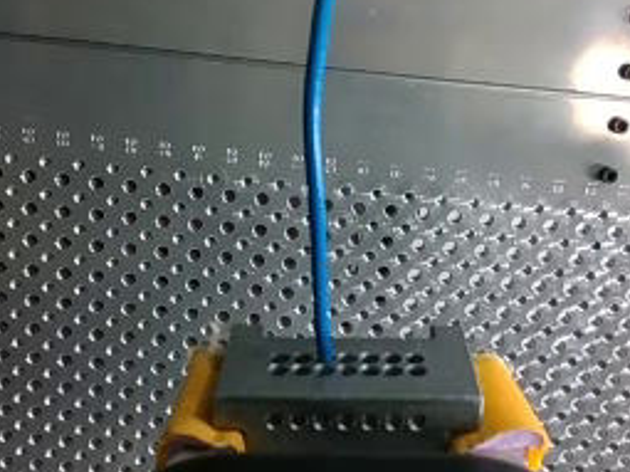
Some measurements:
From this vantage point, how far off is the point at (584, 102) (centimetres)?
Approximately 44 centimetres
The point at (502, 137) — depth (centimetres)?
Approximately 44 centimetres
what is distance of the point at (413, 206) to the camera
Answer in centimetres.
Approximately 46 centimetres
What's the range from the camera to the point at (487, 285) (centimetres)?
Approximately 47 centimetres
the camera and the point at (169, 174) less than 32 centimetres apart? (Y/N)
N
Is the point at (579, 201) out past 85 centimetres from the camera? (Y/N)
N
